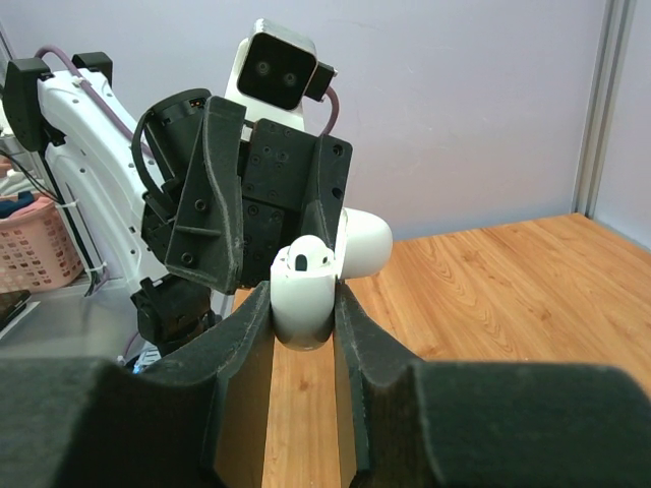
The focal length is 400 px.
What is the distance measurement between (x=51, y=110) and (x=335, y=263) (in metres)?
0.416

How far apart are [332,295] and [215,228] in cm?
10.7

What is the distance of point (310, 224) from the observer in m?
0.213

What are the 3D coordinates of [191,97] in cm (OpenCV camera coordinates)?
(-9.7, -10.7, 29.3)

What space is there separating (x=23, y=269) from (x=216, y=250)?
0.785 metres

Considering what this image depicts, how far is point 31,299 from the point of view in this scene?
787 millimetres

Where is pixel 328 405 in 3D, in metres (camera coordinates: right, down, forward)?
(0.007, 0.194, 0.468)

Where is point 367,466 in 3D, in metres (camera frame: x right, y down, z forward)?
(0.008, 0.038, 0.066)

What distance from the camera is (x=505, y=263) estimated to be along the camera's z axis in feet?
2.245

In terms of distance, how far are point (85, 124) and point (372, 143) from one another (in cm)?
49.9

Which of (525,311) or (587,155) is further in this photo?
(587,155)

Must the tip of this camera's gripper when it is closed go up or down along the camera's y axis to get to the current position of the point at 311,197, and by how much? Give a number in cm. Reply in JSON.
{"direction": "up", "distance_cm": 4.5}

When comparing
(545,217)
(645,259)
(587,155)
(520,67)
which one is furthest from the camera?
(545,217)

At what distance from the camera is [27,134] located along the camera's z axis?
429 millimetres

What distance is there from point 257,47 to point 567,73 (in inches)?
28.37

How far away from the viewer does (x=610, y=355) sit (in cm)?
48.2

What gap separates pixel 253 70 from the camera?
0.787ft

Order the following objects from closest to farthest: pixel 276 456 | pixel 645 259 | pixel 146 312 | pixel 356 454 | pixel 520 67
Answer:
pixel 356 454
pixel 276 456
pixel 146 312
pixel 645 259
pixel 520 67

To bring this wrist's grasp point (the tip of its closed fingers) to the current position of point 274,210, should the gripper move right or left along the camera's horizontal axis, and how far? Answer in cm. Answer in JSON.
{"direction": "left", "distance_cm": 2.3}

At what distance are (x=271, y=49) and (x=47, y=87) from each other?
0.284m

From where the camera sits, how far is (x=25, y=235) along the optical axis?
73.8cm

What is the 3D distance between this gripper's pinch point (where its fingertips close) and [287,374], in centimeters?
40.5

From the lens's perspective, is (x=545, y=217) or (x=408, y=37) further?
(x=545, y=217)

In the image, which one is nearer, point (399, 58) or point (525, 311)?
point (525, 311)

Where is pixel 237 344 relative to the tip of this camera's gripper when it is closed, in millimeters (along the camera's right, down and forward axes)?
(-13, 4, -60)

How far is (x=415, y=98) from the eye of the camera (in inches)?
28.41

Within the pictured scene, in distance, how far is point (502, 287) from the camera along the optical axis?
628 millimetres
